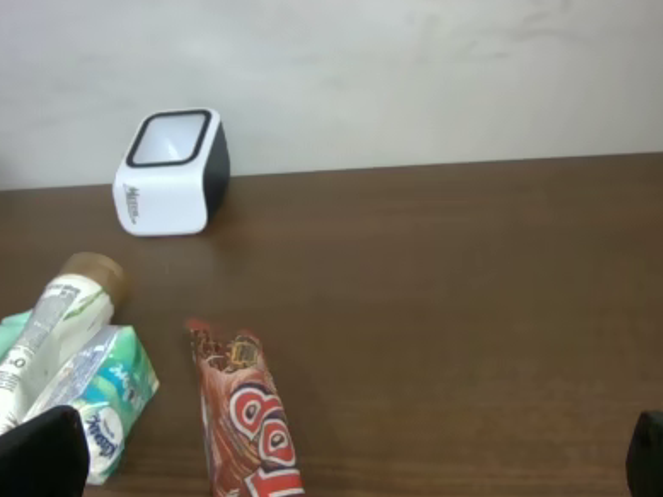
the point at (512,206) camera distance:
507 millimeters
the point at (363,361) distance from viewpoint:
354 millimeters
depth to the point at (438,203):
532 millimeters
more distant of the point at (476,152) / the point at (513,285):
the point at (476,152)
camera range to the point at (551,303):
379 millimeters
sensor-to-point at (278,467) distance:
263 millimeters
